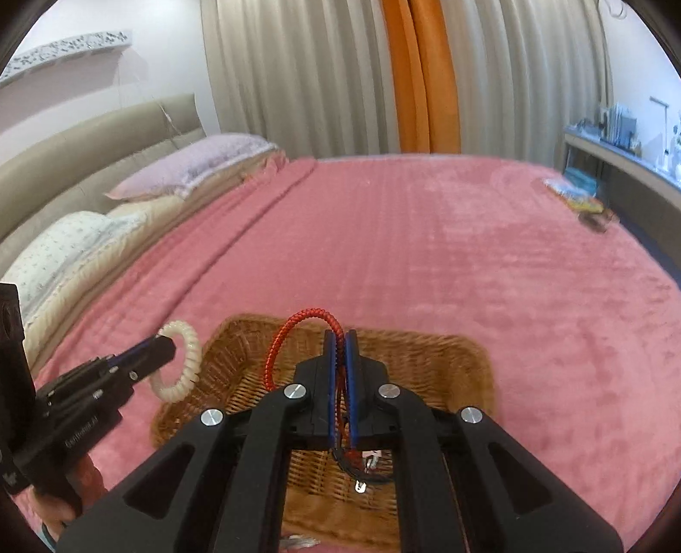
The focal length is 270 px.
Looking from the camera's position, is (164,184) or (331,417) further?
(164,184)

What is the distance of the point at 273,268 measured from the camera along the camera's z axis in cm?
47.7

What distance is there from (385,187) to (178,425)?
2.472 feet

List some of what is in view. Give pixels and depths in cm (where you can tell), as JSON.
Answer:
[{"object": "wicker basket", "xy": [449, 366], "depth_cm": 22.2}, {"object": "red coil bracelet", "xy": [294, 327]}, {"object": "pink bedspread", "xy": [428, 233], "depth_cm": 50.0}]

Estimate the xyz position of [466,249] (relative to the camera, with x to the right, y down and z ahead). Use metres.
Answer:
(0.224, -0.048, 0.434)

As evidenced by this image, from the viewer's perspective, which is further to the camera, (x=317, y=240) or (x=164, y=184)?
(x=164, y=184)

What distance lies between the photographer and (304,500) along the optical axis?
0.536 feet

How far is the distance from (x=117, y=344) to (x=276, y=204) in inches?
23.17

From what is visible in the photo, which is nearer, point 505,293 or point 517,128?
point 505,293

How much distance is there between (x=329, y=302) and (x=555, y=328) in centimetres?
32.4

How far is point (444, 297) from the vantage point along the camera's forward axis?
0.348 metres

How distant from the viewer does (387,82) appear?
134.7 centimetres

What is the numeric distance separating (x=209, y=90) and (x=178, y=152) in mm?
1308

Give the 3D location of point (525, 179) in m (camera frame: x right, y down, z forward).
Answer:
(0.658, -0.344, 0.729)

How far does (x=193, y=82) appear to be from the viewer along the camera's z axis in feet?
4.421

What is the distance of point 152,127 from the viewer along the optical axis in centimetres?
97.9

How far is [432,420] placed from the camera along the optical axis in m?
0.063

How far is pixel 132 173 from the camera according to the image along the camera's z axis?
896 mm
